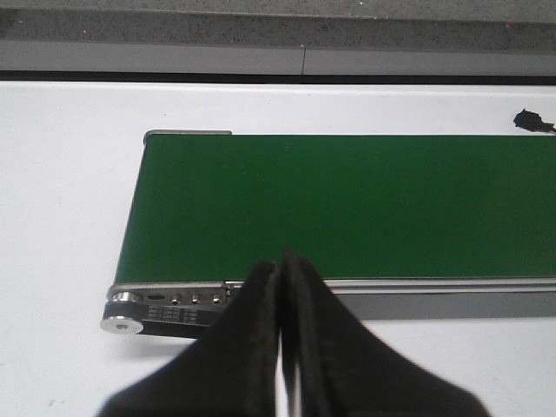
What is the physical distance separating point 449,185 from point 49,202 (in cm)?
37.4

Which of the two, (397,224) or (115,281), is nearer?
(115,281)

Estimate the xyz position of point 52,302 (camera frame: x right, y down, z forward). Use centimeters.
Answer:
(-18.8, 9.3, 35.9)

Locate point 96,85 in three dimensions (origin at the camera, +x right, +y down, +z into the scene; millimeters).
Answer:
(-228, -132, 541)

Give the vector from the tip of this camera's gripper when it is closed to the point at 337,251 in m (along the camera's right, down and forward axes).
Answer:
(0.045, 0.013, 0.207)

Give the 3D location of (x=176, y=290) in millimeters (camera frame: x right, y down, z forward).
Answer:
(-71, 69, 298)

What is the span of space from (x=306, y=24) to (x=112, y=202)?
0.292 meters

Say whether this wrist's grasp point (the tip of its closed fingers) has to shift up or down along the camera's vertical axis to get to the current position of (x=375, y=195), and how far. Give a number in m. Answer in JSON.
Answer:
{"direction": "up", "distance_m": 0.029}

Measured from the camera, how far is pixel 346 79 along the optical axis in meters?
0.574

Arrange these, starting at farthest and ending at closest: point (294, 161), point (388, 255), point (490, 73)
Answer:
point (490, 73)
point (294, 161)
point (388, 255)

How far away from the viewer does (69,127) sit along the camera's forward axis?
0.491m

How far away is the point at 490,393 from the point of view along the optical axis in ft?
1.093

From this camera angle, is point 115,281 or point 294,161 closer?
point 115,281

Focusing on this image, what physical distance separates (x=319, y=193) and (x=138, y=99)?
291mm

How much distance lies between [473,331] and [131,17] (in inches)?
18.42

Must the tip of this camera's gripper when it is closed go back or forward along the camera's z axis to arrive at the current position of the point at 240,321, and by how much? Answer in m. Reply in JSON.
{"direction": "back", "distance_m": 0.037}

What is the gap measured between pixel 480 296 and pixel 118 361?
28.8cm

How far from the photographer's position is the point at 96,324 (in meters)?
0.350

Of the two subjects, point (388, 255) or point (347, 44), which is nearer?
point (388, 255)

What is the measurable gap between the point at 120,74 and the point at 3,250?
0.264m

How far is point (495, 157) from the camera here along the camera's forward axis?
0.397 meters

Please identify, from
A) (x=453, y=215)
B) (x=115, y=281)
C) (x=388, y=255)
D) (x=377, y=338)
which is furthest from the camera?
(x=453, y=215)

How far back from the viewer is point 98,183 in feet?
1.443

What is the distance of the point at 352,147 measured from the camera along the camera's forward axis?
396 mm

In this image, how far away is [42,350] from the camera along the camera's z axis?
0.334 m

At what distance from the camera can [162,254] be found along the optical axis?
313 millimetres

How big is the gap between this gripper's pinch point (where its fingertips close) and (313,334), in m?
0.043
